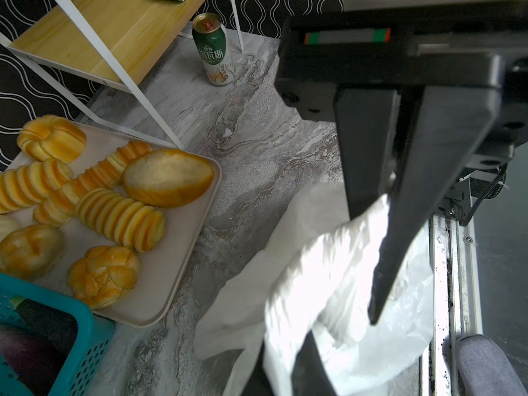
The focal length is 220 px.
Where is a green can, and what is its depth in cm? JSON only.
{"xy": [209, 32], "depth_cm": 40.6}
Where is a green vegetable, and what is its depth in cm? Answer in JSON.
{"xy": [53, 323], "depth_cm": 29.3}
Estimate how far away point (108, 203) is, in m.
0.35
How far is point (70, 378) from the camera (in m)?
0.22
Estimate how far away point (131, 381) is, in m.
0.30
